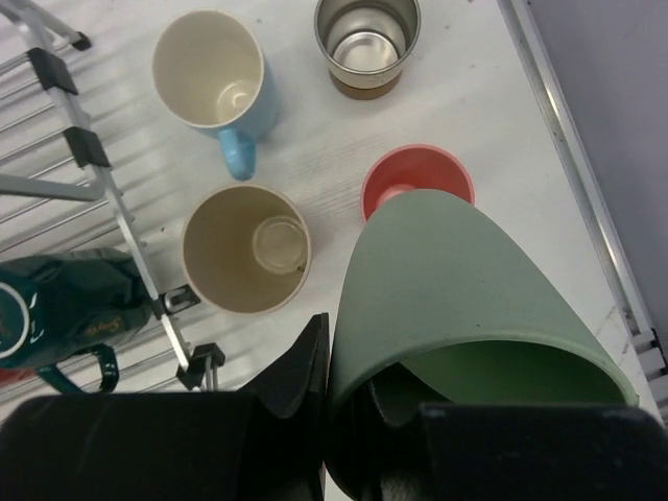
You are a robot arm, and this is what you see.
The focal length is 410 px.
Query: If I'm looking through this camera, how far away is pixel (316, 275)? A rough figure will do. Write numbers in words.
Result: thirty-nine centimetres
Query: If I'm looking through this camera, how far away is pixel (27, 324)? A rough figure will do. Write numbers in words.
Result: twenty-four centimetres
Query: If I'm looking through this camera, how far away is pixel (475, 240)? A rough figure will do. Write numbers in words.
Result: eleven centimetres
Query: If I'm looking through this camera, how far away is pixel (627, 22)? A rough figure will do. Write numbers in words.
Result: thirty-two centimetres
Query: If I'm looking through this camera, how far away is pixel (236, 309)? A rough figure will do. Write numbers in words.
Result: twenty-seven centimetres
